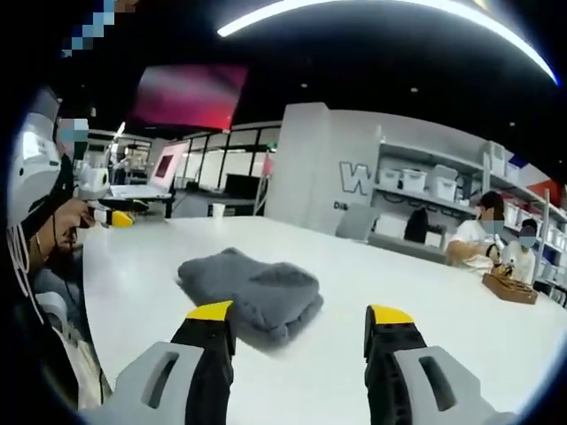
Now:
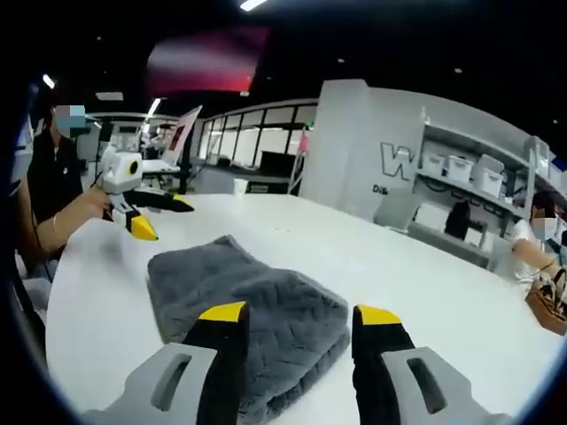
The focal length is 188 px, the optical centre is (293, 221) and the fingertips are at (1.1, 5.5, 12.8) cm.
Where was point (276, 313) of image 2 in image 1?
[278, 286]
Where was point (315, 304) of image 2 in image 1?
[300, 279]
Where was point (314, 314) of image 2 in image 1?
[300, 285]
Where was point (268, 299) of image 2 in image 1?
[271, 279]
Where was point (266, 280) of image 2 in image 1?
[269, 269]
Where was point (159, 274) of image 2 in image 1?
[190, 274]
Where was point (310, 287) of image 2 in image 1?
[297, 270]
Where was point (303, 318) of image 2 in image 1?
[293, 287]
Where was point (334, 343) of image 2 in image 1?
[311, 301]
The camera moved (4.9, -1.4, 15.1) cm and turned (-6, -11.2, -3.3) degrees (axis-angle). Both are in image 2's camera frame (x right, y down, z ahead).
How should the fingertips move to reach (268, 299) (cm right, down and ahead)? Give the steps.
Same point in image 1: (271, 279)
Lens distortion: small
With the camera's turn undone = (271, 279) rotated by (6, 11.2, 3.3) degrees = (305, 257)
Disparity in y = 257 - 299 = -42 px
Pixels from centre = 257 - 221 = 36 px
Depth = (focal length * move down - pixels from centre * move ahead) / disparity = (188 * (-1.4) - 36 * 15.1) / (-42) = (-263.2 - 543.6) / (-42) = -806.8 / (-42) = 19.2 cm
Right of the camera: about -2.7 cm
Down from the camera: about 8.6 cm
Offset = (right, down, depth) - fingertips = (-2.7, 8.6, 19.2) - (1.1, 5.5, 12.8) = (-3.8, 3.1, 6.4) cm
Between the fingers? no
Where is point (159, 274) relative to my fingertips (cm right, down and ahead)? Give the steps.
Same point in image 1: (190, 274)
Lens distortion: too large to triangulate
Estimated depth: about 19.7 cm
Right of the camera: about -17.9 cm
Down from the camera: about 7.0 cm
Offset = (right, down, depth) - fingertips = (-17.9, 7.0, 19.7) - (1.1, 5.5, 12.8) = (-19.0, 1.5, 6.9) cm
Between the fingers? no
